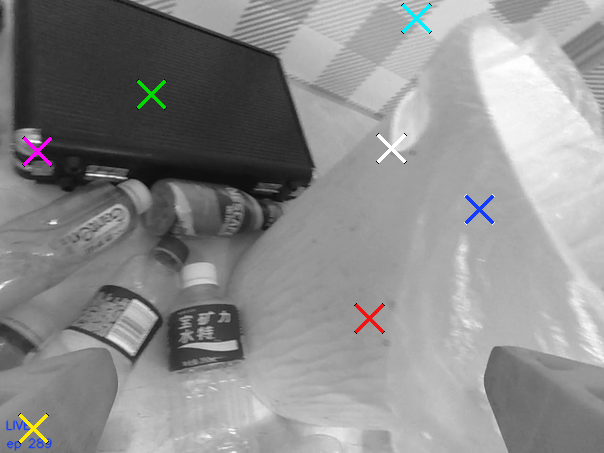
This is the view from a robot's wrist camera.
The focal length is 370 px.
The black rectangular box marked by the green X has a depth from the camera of 13.7 inches.
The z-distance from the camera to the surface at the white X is 8.1 inches.
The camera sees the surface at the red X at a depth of 8.1 inches.
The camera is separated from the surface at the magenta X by 10.9 inches.
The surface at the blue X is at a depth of 5.6 inches.
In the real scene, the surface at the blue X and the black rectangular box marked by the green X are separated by 12.5 inches, point to point.
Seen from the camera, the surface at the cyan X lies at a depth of 23.4 inches.
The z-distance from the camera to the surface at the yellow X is 2.6 inches.
